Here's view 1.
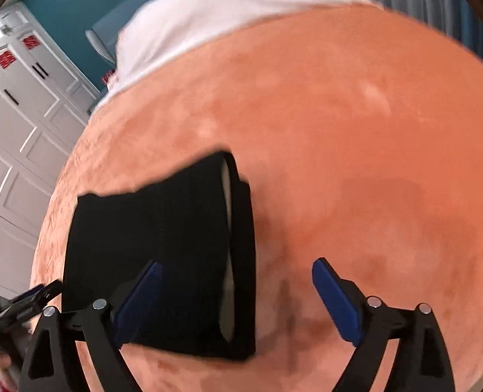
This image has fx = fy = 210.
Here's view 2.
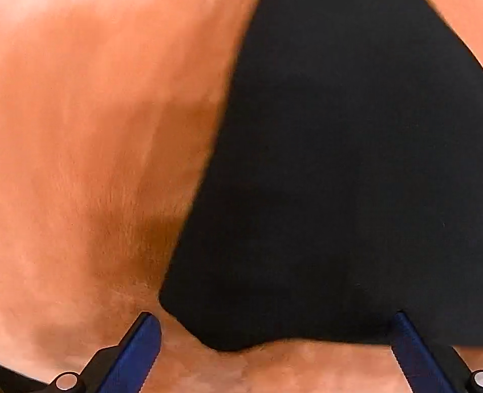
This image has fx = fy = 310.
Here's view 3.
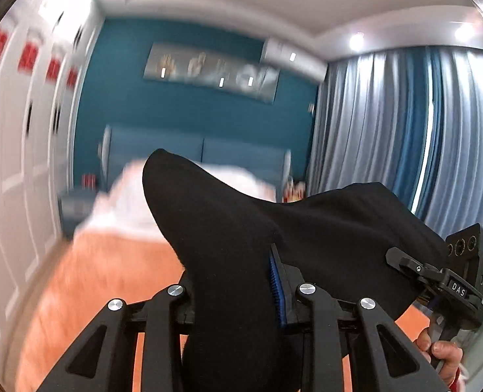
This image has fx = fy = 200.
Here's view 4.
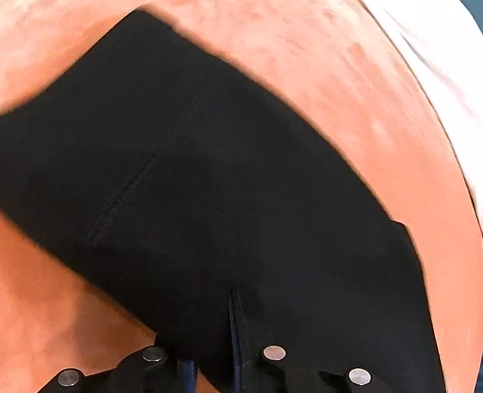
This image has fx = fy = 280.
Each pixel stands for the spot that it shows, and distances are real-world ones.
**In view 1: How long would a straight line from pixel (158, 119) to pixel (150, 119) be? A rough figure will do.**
roughly 4 centimeters

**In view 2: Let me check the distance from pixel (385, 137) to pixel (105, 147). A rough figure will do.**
That's roughly 12 centimeters.

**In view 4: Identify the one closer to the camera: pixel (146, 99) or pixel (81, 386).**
Pixel (81, 386), it seems.

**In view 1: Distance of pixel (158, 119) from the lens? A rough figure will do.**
About 39 centimeters.

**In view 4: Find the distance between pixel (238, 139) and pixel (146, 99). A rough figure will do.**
Close to 5 centimeters.

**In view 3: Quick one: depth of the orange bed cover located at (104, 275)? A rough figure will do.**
That's 63 centimeters.

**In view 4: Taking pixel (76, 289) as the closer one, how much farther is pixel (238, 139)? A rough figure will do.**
Depth difference is 5 centimeters.

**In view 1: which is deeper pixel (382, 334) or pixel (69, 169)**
Pixel (69, 169), it's more distant.

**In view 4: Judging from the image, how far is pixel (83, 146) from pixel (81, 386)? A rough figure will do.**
9 centimeters

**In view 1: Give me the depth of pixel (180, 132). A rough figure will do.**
Roughly 33 centimeters from the viewpoint.

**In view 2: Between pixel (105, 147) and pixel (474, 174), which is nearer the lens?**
Pixel (105, 147) is nearer the lens.

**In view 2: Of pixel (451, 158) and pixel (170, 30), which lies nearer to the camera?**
Pixel (170, 30), it seems.

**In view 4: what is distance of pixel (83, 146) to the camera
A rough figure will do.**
Depth: 10 centimeters.

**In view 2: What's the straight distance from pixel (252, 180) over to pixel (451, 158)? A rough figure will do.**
About 12 centimeters.

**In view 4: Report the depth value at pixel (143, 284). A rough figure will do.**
Estimated at 9 centimeters.

